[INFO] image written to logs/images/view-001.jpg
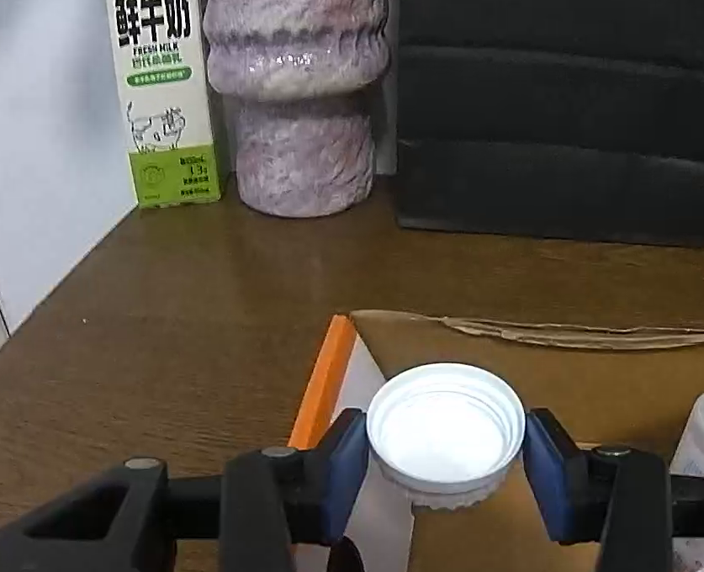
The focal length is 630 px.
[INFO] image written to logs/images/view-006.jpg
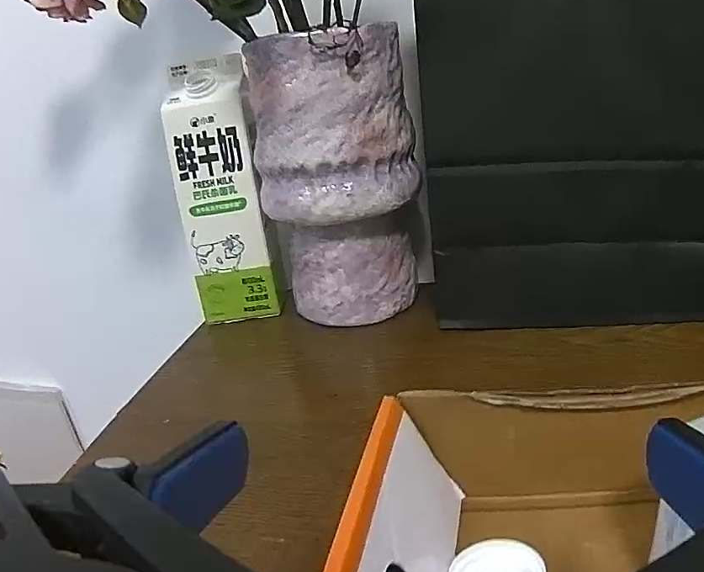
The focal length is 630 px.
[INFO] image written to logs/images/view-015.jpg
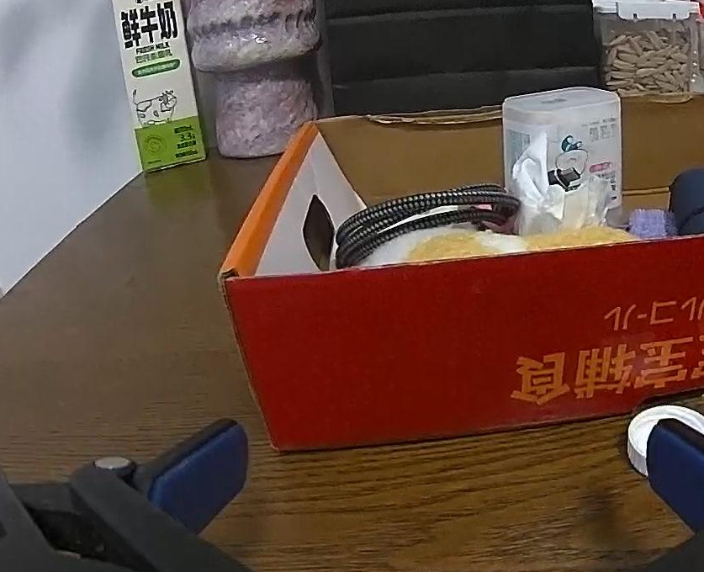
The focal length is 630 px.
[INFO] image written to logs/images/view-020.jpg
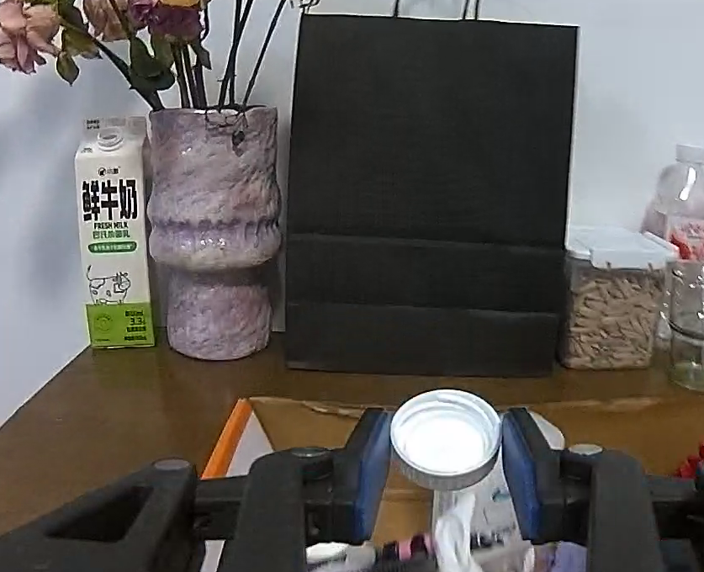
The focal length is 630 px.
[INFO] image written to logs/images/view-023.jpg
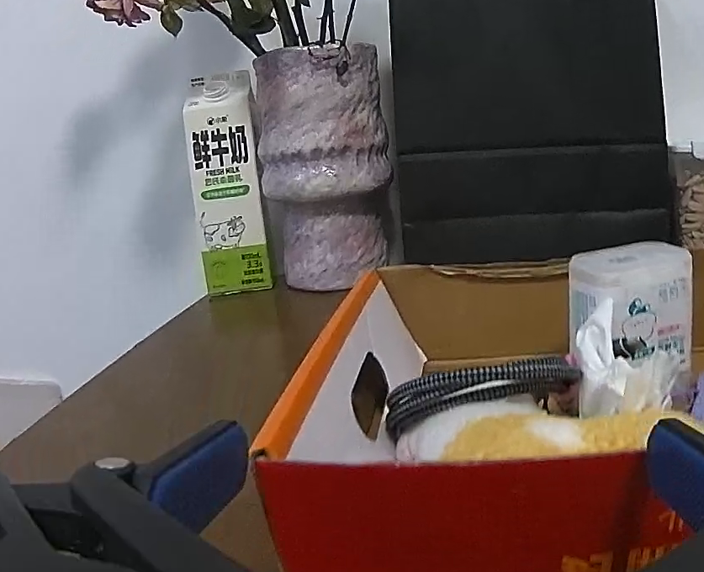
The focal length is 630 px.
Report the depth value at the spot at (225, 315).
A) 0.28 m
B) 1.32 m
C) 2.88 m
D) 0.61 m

D

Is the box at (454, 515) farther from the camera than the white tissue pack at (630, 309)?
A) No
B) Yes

A

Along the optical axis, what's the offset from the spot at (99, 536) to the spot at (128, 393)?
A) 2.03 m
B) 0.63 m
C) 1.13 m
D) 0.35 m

D

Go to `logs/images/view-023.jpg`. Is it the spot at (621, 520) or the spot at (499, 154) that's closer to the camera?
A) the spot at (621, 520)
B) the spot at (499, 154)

A

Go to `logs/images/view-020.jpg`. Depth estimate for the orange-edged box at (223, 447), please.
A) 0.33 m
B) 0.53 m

A

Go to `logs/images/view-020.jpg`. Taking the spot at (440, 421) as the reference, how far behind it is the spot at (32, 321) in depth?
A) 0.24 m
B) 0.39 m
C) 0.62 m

C

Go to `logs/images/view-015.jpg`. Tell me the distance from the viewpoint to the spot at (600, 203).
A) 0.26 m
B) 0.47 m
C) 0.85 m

A

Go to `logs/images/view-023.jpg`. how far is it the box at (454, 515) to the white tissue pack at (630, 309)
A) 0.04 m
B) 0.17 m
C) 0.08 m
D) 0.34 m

B

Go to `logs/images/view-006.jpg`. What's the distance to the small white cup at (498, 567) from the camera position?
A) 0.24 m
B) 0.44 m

A

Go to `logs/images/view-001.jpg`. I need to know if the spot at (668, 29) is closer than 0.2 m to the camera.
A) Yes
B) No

B

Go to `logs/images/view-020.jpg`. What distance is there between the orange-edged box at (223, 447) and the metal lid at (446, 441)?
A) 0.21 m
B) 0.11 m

A

